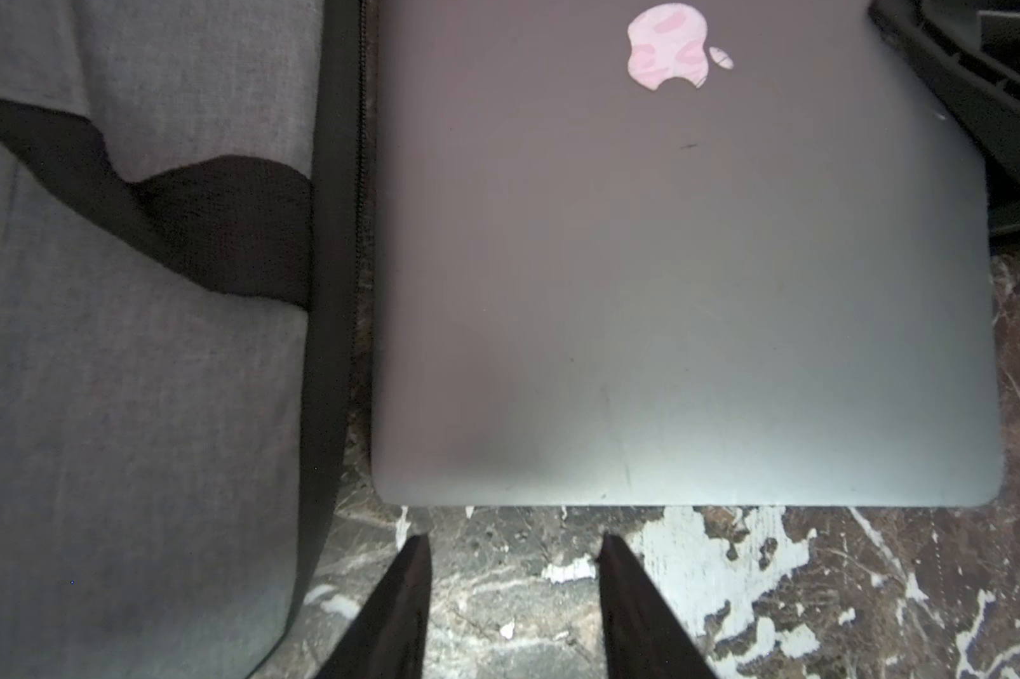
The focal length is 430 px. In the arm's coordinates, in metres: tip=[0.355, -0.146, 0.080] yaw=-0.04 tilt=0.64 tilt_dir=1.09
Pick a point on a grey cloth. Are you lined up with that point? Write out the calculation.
Grey cloth: at (111, 386)
Going straight down, the gripper lands at: (474, 496)
Error right in the image ≈ -0.092 m
Error up in the image ≈ 0.035 m
Image right, in the arm's axes = (cos(yaw), sin(yaw)) = (cos(-0.04), sin(-0.04)) = (0.999, -0.040)
Image up, in the arm's axes = (-sin(yaw), cos(yaw)) = (0.040, 0.999)
Move = error right * image right + error up * image up = -0.092 * (0.999, -0.040) + 0.035 * (0.040, 0.999) = (-0.091, 0.039) m
Target = tip + move = (0.355, -0.146) + (-0.091, 0.039) = (0.264, -0.107) m
Distance to move = sqrt((-0.091)^2 + 0.039^2) = 0.099 m
Lined up (within 0.02 m)? 0.099 >= 0.02, so no
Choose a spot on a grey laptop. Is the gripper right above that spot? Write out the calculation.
Grey laptop: at (683, 275)
Going straight down, the gripper lands at: (474, 496)
Error right in the image ≈ 0.063 m
Error up in the image ≈ 0.067 m
Image right, in the arm's axes = (cos(yaw), sin(yaw)) = (cos(-0.04), sin(-0.04)) = (0.999, -0.040)
Image up, in the arm's axes = (-sin(yaw), cos(yaw)) = (0.040, 0.999)
Move = error right * image right + error up * image up = 0.063 * (0.999, -0.040) + 0.067 * (0.040, 0.999) = (0.066, 0.064) m
Target = tip + move = (0.355, -0.146) + (0.066, 0.064) = (0.421, -0.082) m
Distance to move = sqrt(0.066^2 + 0.064^2) = 0.092 m
Lined up (within 0.02 m)? 0.092 >= 0.02, so no
